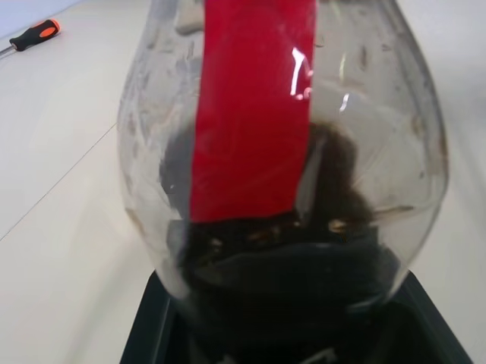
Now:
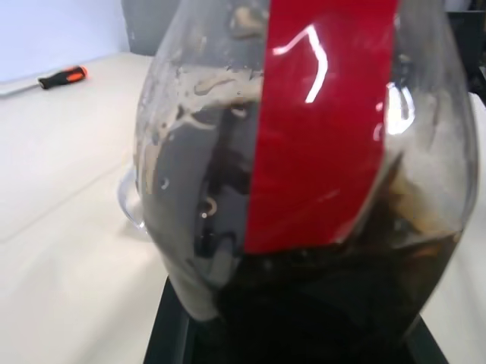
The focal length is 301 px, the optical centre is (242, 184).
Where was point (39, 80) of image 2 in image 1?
[11, 41]
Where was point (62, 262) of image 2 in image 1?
[95, 218]
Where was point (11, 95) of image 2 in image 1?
out of view
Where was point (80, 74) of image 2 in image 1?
[53, 29]
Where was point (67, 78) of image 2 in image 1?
[40, 35]
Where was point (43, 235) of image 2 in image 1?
[68, 195]
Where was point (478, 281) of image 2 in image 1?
out of view
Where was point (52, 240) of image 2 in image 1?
[78, 198]
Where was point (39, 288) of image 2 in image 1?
[81, 245]
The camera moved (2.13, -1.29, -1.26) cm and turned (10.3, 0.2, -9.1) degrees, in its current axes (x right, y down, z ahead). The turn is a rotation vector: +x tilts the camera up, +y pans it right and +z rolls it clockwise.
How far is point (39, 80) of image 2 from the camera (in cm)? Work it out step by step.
In image 1: (11, 41)
Lens distortion: too large to triangulate
Depth ≈ 53.9 cm
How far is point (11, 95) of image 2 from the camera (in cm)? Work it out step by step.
In image 1: out of view, so can't triangulate
Depth ≈ 51.2 cm
